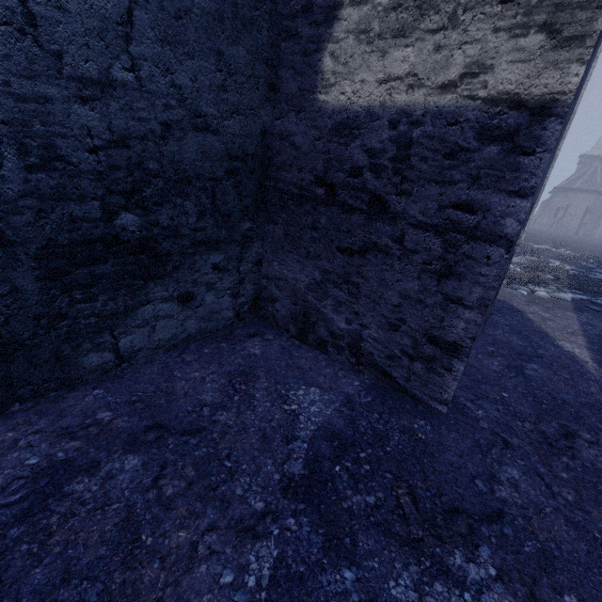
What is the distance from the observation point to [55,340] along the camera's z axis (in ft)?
7.53

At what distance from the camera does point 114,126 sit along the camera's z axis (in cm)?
214

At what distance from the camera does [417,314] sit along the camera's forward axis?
2.78m

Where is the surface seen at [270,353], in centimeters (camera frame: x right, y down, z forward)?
(-35, 59, 340)

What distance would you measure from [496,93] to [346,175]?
4.06 ft

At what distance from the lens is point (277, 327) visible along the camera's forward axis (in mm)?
3922

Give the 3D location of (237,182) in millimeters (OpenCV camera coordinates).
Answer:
(-659, -1225, 3123)

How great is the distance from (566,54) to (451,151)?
76cm

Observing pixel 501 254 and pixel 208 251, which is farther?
pixel 208 251

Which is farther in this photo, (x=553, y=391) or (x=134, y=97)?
(x=553, y=391)

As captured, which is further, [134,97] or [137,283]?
[137,283]

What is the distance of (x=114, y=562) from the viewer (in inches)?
57.8

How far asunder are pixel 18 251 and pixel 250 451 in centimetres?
205

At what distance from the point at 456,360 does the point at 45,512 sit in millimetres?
3008

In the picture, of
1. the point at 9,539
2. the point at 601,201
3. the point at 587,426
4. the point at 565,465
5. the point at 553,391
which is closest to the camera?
the point at 9,539

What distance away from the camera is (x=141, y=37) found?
210cm

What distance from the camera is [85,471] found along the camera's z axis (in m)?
1.86

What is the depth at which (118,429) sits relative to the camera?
2.17 metres

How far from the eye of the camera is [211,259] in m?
3.18

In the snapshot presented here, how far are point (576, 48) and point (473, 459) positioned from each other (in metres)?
2.87

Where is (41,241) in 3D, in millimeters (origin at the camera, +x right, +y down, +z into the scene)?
(-1750, -403, 2033)

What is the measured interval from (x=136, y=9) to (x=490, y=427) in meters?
4.29

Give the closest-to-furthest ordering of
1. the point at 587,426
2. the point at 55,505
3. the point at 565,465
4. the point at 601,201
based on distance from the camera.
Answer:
the point at 55,505, the point at 565,465, the point at 587,426, the point at 601,201
